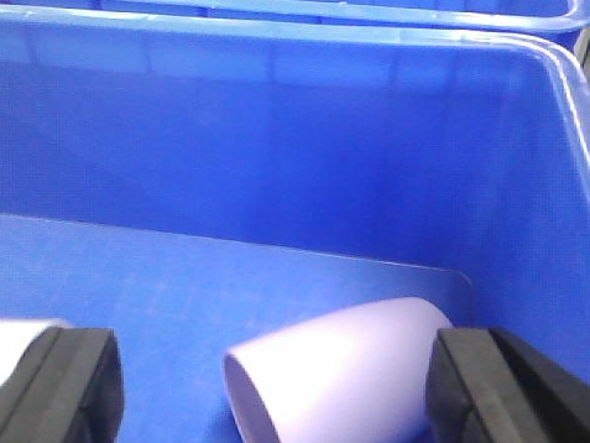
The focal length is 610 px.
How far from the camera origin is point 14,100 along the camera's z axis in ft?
1.179

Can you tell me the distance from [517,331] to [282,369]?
4.22 inches

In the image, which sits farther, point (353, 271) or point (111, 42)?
point (353, 271)

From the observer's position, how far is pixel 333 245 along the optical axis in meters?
0.397

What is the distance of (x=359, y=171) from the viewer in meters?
0.352

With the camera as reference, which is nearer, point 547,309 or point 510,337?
point 510,337

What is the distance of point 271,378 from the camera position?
0.863ft

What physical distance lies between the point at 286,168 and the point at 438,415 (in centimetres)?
26.3

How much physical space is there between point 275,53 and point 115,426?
0.233 metres

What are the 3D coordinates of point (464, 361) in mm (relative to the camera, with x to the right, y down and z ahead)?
(28, 23, 103)

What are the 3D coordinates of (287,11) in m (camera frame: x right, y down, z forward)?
(-0.004, -0.115, 0.334)

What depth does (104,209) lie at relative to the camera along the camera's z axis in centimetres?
41.1

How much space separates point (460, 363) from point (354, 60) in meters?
0.228

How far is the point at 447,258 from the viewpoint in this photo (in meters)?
0.385

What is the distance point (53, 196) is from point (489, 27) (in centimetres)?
29.0

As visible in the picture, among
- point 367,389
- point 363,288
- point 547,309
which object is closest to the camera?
point 547,309

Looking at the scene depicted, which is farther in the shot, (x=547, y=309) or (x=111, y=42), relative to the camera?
(x=111, y=42)

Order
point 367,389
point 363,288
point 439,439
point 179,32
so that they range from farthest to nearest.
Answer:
point 363,288
point 179,32
point 367,389
point 439,439

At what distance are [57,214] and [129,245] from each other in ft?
0.194

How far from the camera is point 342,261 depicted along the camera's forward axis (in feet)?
1.305

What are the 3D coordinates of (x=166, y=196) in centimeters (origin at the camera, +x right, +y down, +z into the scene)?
(-8.3, -1.7, 39.2)

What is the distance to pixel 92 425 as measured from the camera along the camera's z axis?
101 mm

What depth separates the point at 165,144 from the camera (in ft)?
1.189
